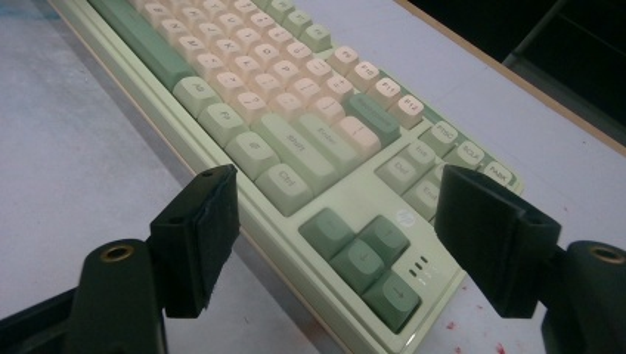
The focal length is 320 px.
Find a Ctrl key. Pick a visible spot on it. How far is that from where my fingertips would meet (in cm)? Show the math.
Where the fingertips would meet: at (337, 195), depth: about 11.2 cm
Ctrl key: at (281, 185), depth: about 14.4 cm
Forward = object depth - fingertip depth = 14.4 - 11.2 = 3.2 cm
Right of the fingertips: about -2.3 cm
Down from the fingertips: about -0.3 cm
Total distance = sqrt(forward^2 + right^2 + down^2) = sqrt(3.2^2 + (-2.3)^2 + (-0.3)^2) = 4.0 cm
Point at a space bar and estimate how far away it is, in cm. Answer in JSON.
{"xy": [160, 56], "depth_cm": 17.4}
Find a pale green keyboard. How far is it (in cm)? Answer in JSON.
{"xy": [263, 99], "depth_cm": 18.1}
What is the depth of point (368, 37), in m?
0.337
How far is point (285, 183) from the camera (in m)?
0.145
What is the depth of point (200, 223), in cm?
6.9
